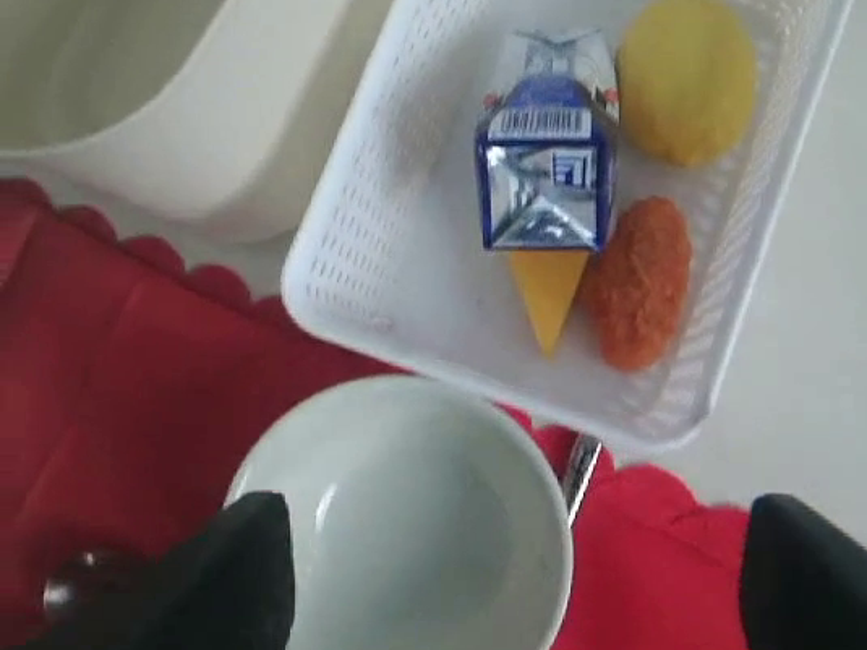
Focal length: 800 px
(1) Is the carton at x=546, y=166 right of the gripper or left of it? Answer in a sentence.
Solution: To reach the carton at x=546, y=166, the hand has to go right.
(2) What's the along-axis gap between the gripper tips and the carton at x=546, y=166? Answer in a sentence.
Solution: The fingertips would come level with the carton at x=546, y=166 after a forward move of 0.171 m.
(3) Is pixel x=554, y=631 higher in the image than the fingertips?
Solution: No.
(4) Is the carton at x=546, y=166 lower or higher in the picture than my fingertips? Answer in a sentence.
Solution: The carton at x=546, y=166 is higher in the picture.
